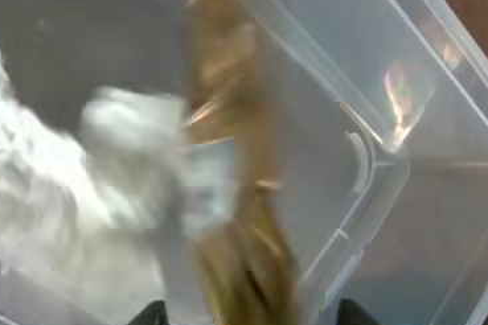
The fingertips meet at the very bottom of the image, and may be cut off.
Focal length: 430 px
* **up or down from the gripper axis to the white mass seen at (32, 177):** down
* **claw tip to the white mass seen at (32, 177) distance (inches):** 6.1
